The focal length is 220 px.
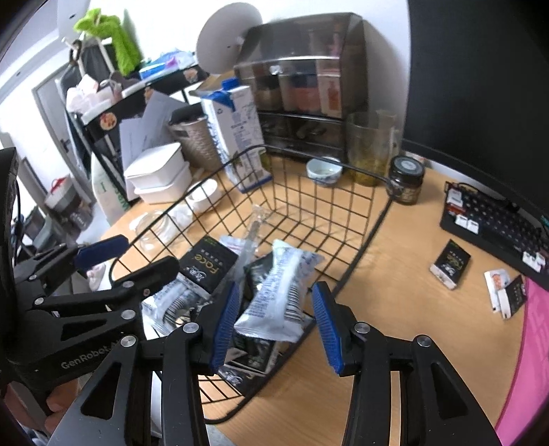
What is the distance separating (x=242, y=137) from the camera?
353 mm

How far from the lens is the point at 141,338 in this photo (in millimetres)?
77

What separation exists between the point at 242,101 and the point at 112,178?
0.410m

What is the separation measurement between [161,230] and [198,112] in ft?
0.890

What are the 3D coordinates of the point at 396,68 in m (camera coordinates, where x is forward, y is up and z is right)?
(0.296, 0.310, 0.242)

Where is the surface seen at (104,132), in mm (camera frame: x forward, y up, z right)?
(367, 222, -409)

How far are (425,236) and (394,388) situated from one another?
227mm

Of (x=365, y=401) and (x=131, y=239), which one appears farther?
(x=131, y=239)

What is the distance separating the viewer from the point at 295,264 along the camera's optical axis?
0.620 feet

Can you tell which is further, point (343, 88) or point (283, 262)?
point (343, 88)

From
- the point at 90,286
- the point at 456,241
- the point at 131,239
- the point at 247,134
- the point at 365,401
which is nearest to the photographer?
the point at 365,401

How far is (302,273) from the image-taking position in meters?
0.190

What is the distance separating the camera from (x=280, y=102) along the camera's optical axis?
386 millimetres

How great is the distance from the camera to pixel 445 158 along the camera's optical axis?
0.201m

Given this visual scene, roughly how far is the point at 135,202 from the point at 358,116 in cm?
58.9

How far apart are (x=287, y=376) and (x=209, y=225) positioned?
282 mm

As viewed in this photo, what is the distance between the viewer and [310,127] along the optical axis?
387 millimetres

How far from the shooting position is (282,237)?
33.3 centimetres

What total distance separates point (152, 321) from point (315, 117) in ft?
1.308

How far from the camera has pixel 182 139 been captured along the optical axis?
473 mm

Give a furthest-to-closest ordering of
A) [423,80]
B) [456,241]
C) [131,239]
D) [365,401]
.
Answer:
[131,239]
[456,241]
[423,80]
[365,401]

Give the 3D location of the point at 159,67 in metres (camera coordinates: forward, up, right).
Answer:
(0.405, 0.418, -0.304)

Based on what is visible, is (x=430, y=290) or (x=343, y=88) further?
(x=343, y=88)
